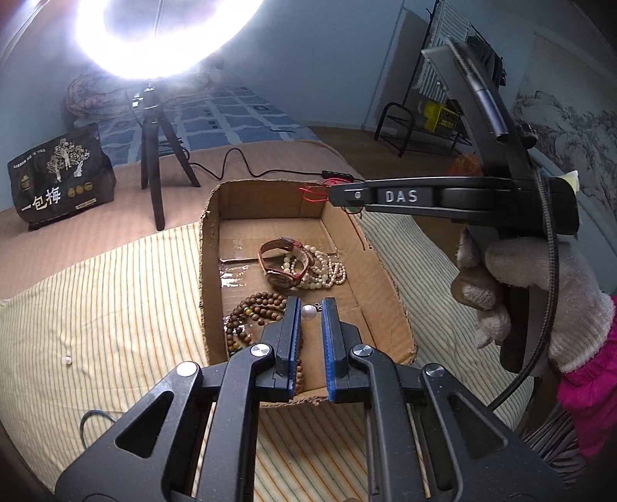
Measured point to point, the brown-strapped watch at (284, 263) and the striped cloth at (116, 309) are 217 millimetres apart.
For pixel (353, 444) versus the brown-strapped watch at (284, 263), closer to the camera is pixel (353, 444).
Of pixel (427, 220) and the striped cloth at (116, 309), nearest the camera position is the striped cloth at (116, 309).
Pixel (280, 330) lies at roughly 90 millimetres from the camera.
